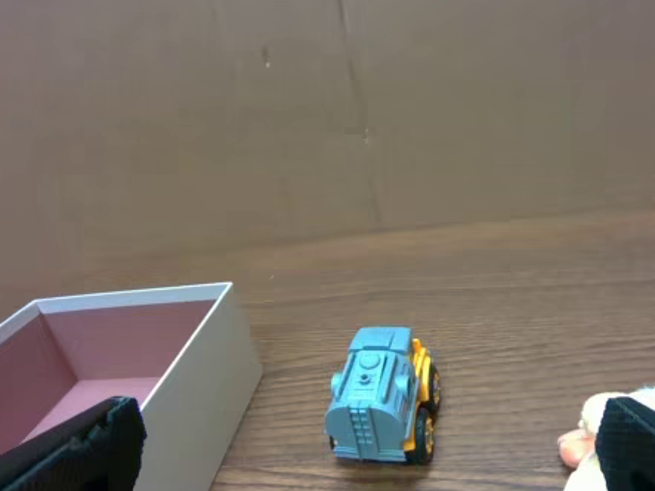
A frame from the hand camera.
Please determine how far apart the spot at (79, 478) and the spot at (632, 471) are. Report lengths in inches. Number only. 3.7
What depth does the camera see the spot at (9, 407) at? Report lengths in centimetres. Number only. 39.3
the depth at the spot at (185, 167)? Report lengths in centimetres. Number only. 66.5
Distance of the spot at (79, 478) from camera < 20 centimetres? Yes.
